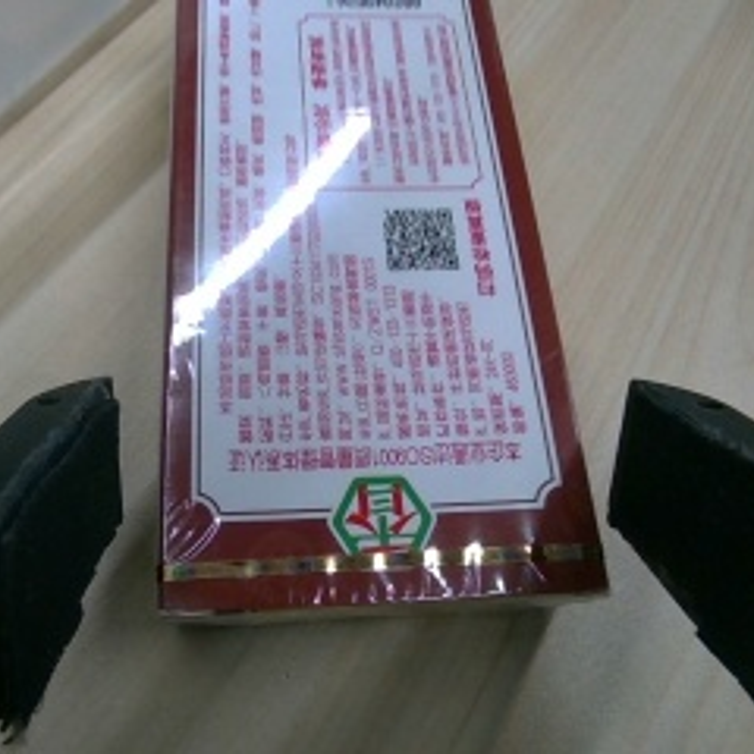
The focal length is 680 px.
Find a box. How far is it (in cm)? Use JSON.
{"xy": [378, 491], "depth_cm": 9.3}
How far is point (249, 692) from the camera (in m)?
0.10
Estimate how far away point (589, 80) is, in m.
0.16
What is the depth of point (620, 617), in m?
0.11
